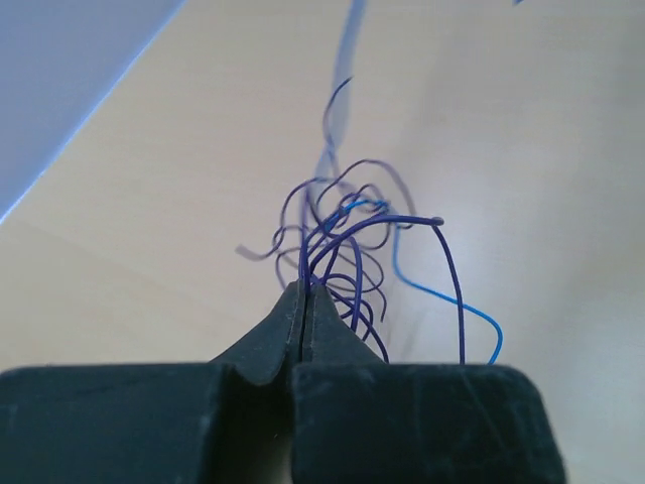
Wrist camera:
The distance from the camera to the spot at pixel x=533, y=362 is 10.2 in.
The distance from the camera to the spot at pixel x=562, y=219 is 11.7 in.
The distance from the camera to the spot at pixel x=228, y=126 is 17.6 in.
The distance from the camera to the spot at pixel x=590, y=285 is 10.7 in.
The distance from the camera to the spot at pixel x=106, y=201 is 17.4 in.
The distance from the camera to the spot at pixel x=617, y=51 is 13.9 in.
